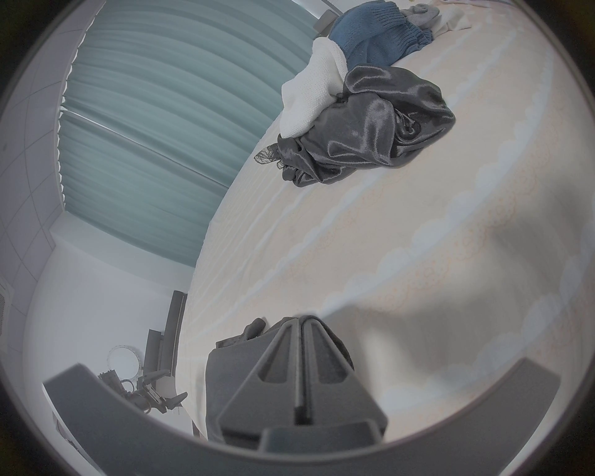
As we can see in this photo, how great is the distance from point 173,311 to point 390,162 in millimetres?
2690

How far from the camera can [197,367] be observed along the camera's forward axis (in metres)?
0.341

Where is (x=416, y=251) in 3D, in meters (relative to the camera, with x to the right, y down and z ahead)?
(0.075, 0.008, 0.086)

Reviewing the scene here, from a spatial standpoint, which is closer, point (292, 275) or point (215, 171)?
point (292, 275)

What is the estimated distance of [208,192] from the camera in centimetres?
153.6

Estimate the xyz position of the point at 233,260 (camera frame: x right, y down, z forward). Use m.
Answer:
(-0.150, 0.053, 0.363)

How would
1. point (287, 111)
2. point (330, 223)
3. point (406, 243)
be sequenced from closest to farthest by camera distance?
point (406, 243) → point (330, 223) → point (287, 111)

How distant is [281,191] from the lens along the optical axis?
0.285 metres

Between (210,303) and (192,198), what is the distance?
1.583m

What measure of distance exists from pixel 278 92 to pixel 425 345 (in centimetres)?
154.9

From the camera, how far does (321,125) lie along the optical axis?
0.160 meters

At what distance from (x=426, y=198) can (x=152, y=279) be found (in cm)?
282.2

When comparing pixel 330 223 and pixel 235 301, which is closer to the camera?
pixel 330 223

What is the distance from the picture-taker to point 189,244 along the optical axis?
78.94 inches

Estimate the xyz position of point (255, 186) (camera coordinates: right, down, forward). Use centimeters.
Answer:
(-12.8, -15.8, 47.3)

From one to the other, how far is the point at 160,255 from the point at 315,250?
288.6 centimetres

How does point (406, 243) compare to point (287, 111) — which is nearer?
point (406, 243)

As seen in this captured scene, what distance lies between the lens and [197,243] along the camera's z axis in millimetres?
2027

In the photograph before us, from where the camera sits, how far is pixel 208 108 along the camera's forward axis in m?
0.986

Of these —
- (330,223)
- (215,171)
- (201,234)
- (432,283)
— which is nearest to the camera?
(432,283)

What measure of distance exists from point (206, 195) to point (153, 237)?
1.157 meters

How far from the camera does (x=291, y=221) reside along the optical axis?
219 millimetres

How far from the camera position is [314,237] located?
0.168 m
